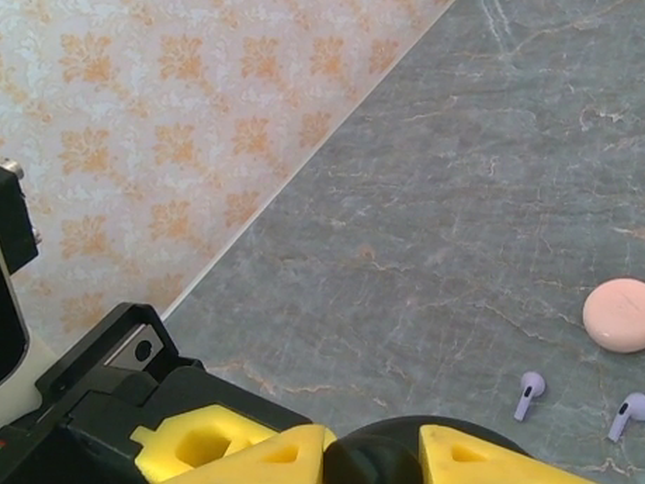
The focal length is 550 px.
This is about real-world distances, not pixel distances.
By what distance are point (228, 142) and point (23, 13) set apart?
239mm

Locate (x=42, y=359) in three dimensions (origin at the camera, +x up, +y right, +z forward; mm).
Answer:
(-30, -70, 146)

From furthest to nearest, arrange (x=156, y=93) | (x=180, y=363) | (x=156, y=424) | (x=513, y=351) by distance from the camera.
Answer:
(x=156, y=93) → (x=513, y=351) → (x=180, y=363) → (x=156, y=424)

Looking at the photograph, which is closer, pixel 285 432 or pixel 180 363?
pixel 285 432

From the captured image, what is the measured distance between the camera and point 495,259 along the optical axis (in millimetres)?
428

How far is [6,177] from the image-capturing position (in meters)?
0.112

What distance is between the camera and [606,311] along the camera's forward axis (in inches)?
13.15

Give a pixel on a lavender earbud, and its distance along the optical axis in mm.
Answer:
(529, 394), 342 mm

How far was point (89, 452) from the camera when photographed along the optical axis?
0.418 feet

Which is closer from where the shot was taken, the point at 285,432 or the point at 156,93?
the point at 285,432

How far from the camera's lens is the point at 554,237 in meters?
0.410

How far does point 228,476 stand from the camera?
74 millimetres

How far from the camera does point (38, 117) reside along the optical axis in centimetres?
56.9

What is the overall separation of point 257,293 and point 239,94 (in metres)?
0.252

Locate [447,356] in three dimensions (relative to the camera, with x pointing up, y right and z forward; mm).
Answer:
(-86, 94, 403)

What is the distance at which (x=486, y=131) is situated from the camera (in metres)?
0.517

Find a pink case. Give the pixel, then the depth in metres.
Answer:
(624, 314), 0.327 metres

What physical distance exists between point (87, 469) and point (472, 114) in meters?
0.495

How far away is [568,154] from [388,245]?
6.91 inches
